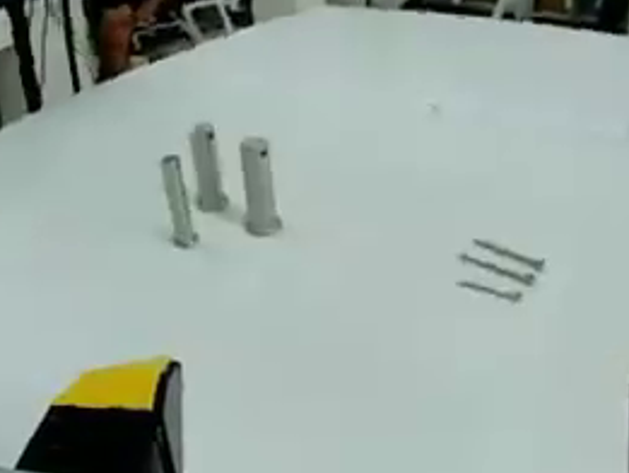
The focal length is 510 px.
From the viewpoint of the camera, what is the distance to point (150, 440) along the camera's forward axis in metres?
0.12

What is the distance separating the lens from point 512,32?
34.55 inches

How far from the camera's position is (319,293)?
30.3cm

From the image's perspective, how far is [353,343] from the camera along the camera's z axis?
26.7 centimetres

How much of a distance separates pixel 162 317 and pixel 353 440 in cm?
13.4

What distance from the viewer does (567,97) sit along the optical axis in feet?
1.83

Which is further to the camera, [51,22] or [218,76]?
[51,22]

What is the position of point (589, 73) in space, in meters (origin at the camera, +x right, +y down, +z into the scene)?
(0.400, -0.228, 0.640)

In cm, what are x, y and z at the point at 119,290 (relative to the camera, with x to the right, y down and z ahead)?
(-12.5, 3.8, 31.0)

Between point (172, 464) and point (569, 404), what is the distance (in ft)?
0.60

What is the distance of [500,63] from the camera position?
69.4 cm

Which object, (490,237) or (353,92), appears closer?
(490,237)

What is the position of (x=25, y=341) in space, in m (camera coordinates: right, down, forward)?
(-0.174, 0.070, 0.269)

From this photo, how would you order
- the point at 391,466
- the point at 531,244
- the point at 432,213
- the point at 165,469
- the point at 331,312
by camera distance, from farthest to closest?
the point at 432,213, the point at 531,244, the point at 331,312, the point at 391,466, the point at 165,469

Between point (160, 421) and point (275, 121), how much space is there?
1.443 feet

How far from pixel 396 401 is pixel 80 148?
16.65 inches

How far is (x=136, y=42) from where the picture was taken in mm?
2293

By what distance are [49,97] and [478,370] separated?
222.7 cm

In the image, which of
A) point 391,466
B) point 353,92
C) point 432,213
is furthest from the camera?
point 353,92

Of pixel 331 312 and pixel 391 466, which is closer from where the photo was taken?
pixel 391 466

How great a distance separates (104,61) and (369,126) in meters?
2.19

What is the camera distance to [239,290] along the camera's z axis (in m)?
0.31

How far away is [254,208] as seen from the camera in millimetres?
346
